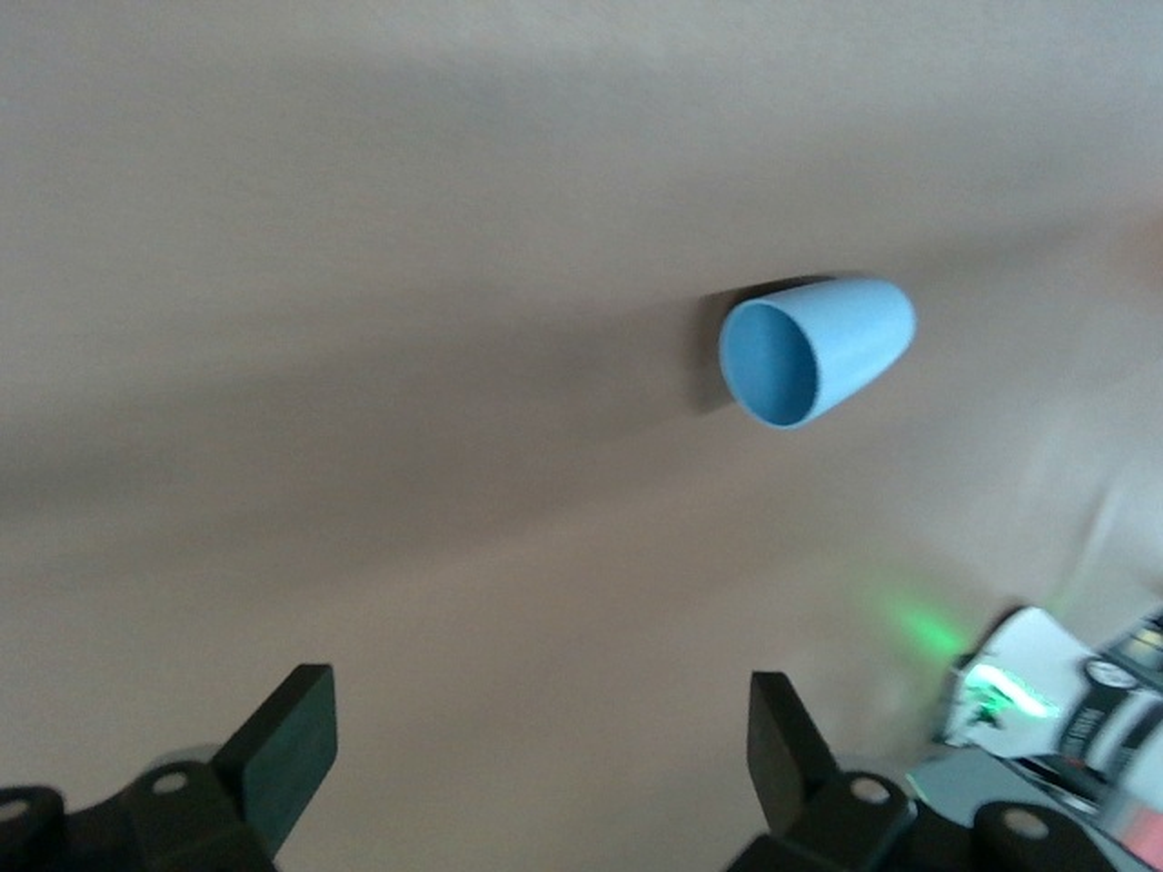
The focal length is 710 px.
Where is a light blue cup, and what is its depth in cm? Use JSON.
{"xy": [845, 340], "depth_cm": 40.0}
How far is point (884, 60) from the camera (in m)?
0.412
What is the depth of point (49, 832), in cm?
9.7
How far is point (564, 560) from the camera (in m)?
0.449
